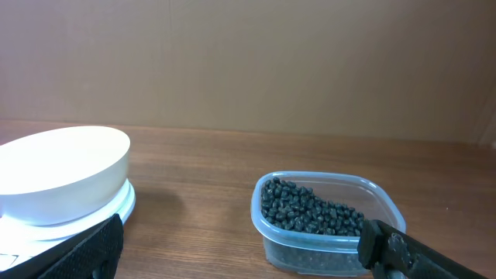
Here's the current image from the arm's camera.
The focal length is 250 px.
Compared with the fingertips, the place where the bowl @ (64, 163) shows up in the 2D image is higher.
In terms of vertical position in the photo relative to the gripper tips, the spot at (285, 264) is further down.
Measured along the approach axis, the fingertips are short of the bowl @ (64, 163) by 0.250 m.
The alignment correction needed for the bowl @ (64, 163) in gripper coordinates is 0.272 m left and 0.117 m down.
